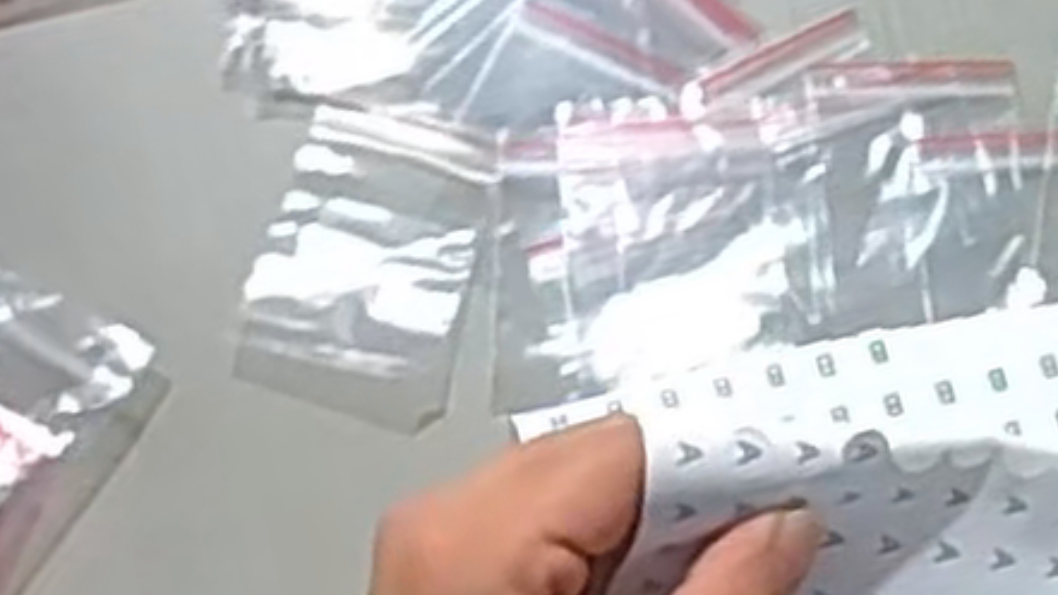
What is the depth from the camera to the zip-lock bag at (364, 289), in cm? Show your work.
Edge pixels: (403, 116), (328, 410)
Actual span across the line of sight ≈ 7.0 cm
Span in the image = √((403 - 328)² + (410 - 116)²) = 303 px
Focal length ≈ 1790 px
Distance from the camera = focal length × actual span / span in the image = 1790 × 7.0 / 303 = 41.4 cm
